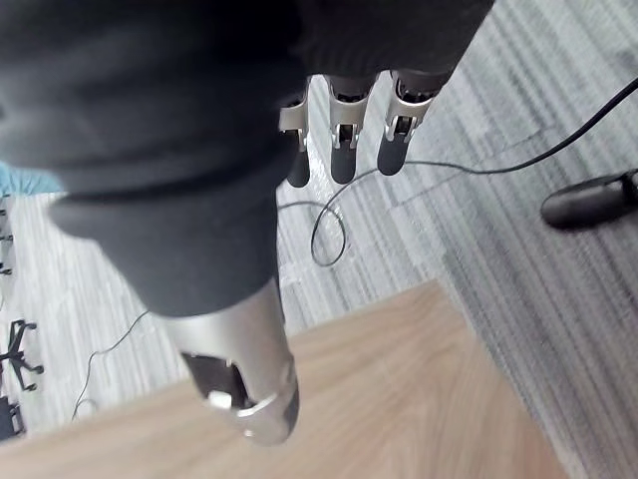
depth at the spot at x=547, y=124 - 52.2 cm
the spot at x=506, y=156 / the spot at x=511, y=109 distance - 8.4 cm
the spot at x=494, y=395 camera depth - 45.2 cm
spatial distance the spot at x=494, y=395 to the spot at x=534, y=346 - 14.3 cm
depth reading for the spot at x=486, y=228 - 57.3 cm
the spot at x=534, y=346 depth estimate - 52.3 cm
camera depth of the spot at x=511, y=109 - 55.0 cm
